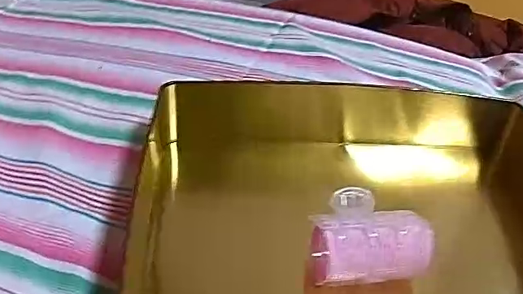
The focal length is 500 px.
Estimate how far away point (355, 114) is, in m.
0.35
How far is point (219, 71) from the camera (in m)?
0.44
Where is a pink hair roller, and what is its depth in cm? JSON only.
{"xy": [358, 244], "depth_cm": 25.4}
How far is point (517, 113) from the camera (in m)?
0.34
